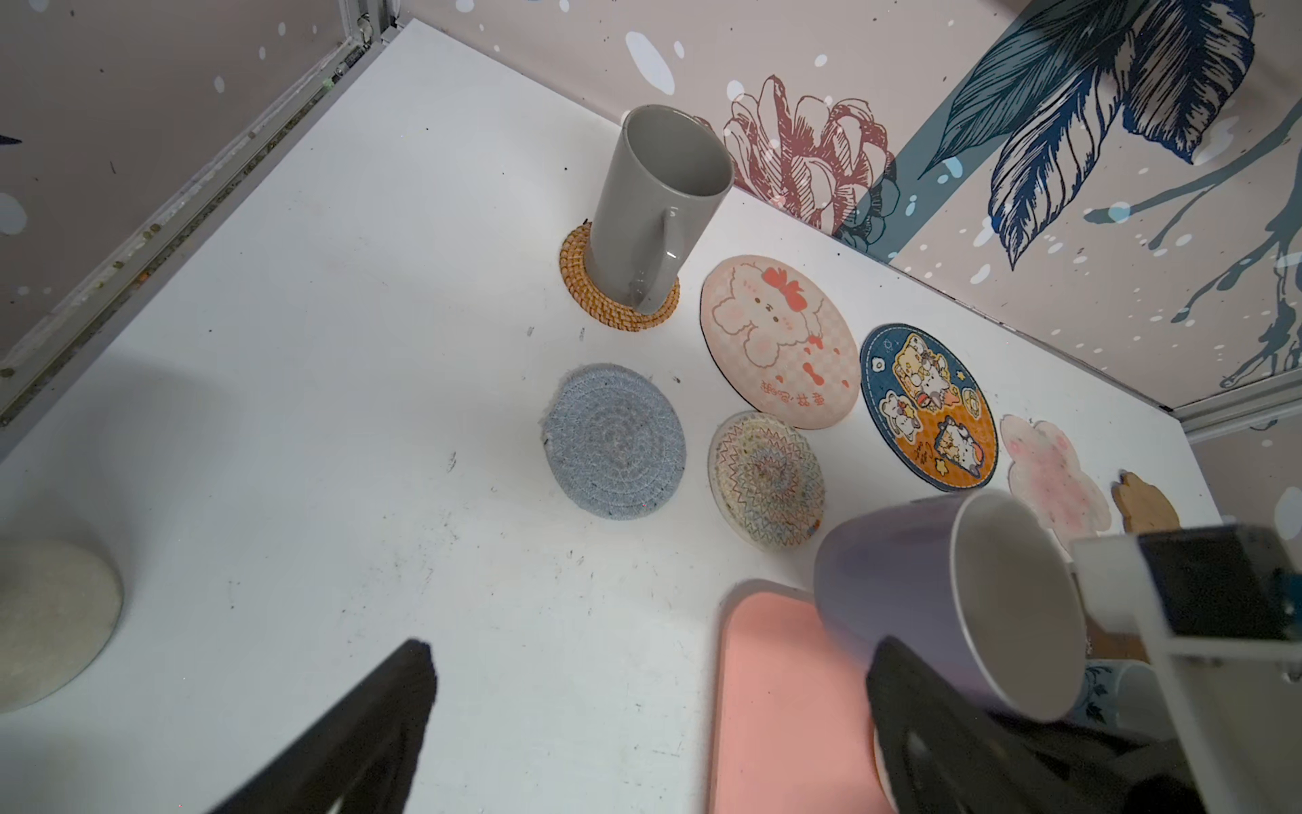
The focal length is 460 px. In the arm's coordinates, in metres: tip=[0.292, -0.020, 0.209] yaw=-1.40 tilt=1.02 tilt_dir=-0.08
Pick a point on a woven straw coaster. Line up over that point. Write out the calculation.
Woven straw coaster: pixel (612, 315)
Spot straight below the gripper: (517, 662)
Error right in the image ~ 0.045 m
Error up in the image ~ 0.234 m
Image right, in the arm's axes = (cos(yaw), sin(yaw)) = (cos(-1.40), sin(-1.40)) = (0.170, -0.985)
Image up, in the arm's axes = (-sin(yaw), cos(yaw)) = (0.985, 0.170)
Move = error right * image right + error up * image up = 0.045 * (0.170, -0.985) + 0.234 * (0.985, 0.170) = (0.238, -0.005) m
Target = tip + move = (0.292, -0.020) + (0.238, -0.005) = (0.530, -0.025) m
Length of the move = sqrt(0.238**2 + (-0.005)**2) = 0.238 m
Already lined up (within 0.02 m)? 0.238 >= 0.02, so no
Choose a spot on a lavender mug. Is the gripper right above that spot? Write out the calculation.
Lavender mug: pixel (947, 572)
Spot straight below the gripper: (517, 662)
Error right in the image ~ 0.146 m
Error up in the image ~ 0.029 m
Image right, in the arm's axes = (cos(yaw), sin(yaw)) = (cos(-1.40), sin(-1.40)) = (0.170, -0.985)
Image up, in the arm's axes = (-sin(yaw), cos(yaw)) = (0.985, 0.170)
Move = error right * image right + error up * image up = 0.146 * (0.170, -0.985) + 0.029 * (0.985, 0.170) = (0.053, -0.139) m
Target = tip + move = (0.292, -0.020) + (0.053, -0.139) = (0.345, -0.159) m
Length of the move = sqrt(0.053**2 + (-0.139)**2) = 0.149 m
Lined up (within 0.02 m)? 0.149 >= 0.02, so no
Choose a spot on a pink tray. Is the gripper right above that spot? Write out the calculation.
Pink tray: pixel (793, 753)
Spot straight below the gripper: (517, 662)
Error right in the image ~ 0.175 m
Error up in the image ~ -0.048 m
Image right, in the arm's axes = (cos(yaw), sin(yaw)) = (cos(-1.40), sin(-1.40)) = (0.170, -0.985)
Image up, in the arm's axes = (-sin(yaw), cos(yaw)) = (0.985, 0.170)
Move = error right * image right + error up * image up = 0.175 * (0.170, -0.985) + (-0.048) * (0.985, 0.170) = (-0.018, -0.181) m
Target = tip + move = (0.292, -0.020) + (-0.018, -0.181) = (0.274, -0.201) m
Length of the move = sqrt((-0.018)**2 + (-0.181)**2) = 0.182 m
Lined up (within 0.02 m)? 0.182 >= 0.02, so no
